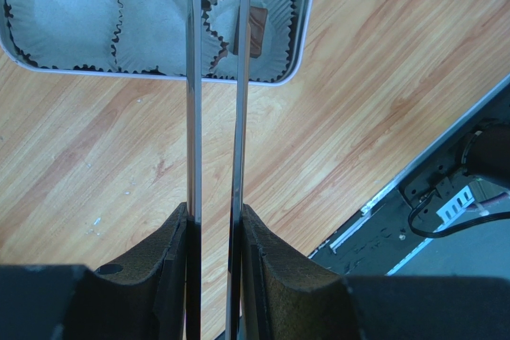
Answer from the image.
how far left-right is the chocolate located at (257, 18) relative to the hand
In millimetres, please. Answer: Close to 29 mm to the right.
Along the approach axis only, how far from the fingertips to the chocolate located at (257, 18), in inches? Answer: 5.9 in along the approach axis.
